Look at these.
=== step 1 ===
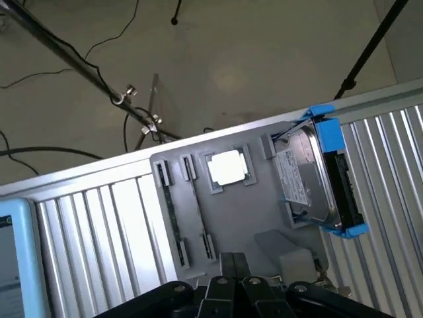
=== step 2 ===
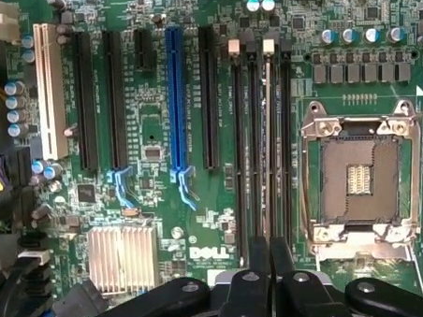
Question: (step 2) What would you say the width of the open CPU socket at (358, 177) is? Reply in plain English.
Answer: The span of the open CPU socket at (358, 177) from edge to edge is 3.0 inches.

